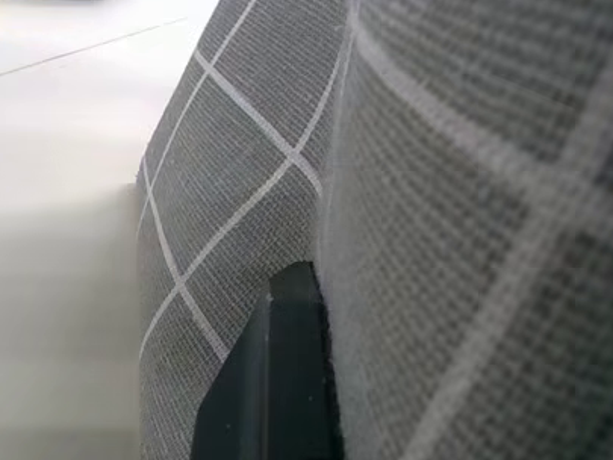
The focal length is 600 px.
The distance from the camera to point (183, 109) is 14.3 centimeters.
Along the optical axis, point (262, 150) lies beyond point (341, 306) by 4.2 centimeters.
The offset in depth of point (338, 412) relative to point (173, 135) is -8.6 centimeters.
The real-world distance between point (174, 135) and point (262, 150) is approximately 4.5 centimeters.
